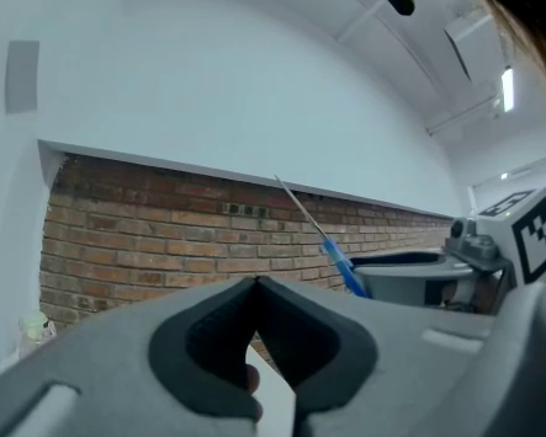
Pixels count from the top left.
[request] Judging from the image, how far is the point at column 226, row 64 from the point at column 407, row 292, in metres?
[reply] The distance is about 0.995 m.
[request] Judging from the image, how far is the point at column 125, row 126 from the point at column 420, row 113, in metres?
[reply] The distance is about 4.004 m.
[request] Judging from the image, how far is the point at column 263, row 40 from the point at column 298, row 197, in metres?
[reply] The distance is about 0.999 m.
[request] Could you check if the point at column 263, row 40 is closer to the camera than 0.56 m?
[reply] No.
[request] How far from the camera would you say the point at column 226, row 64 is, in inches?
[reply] Around 26.4 in.
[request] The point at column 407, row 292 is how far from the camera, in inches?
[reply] The depth is 5.0 in.
